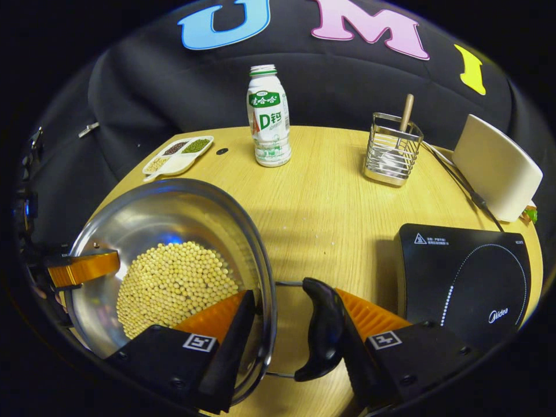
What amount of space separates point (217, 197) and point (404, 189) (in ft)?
0.93

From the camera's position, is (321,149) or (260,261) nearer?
(260,261)

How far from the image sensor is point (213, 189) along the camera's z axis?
0.16 meters

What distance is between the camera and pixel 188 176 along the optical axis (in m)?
0.34

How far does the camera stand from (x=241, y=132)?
46.0 centimetres

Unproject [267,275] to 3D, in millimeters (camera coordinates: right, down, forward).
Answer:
(-7, 48, 110)

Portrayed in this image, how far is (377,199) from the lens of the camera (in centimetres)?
24.7

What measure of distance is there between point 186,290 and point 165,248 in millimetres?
69

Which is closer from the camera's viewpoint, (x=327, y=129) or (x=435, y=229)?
(x=435, y=229)

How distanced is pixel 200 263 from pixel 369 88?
64.8 cm

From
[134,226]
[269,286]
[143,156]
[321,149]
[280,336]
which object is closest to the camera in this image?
[269,286]

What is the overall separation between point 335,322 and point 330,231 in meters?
0.14

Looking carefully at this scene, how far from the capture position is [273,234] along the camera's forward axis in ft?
0.74

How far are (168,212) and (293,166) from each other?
224 millimetres

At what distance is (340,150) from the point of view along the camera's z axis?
352mm

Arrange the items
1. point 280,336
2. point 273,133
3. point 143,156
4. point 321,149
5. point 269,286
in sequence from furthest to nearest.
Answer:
point 143,156, point 321,149, point 273,133, point 280,336, point 269,286

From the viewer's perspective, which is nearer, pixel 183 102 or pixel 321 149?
pixel 321 149

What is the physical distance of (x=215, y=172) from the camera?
0.34m

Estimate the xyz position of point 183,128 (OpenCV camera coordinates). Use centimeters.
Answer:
(-34.7, -32.8, 55.3)

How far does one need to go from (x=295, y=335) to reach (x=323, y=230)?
14.0cm

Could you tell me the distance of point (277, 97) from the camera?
0.767 ft

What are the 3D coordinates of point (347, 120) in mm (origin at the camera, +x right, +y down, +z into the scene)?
(221, -332, 515)

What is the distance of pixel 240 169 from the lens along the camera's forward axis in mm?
335
